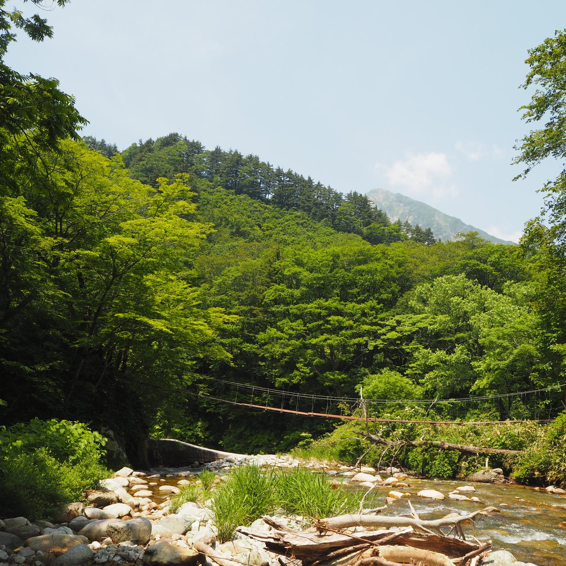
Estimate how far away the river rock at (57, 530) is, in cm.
384.4
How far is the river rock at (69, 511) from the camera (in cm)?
462.5
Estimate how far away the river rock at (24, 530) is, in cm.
370.1
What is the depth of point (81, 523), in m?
4.28
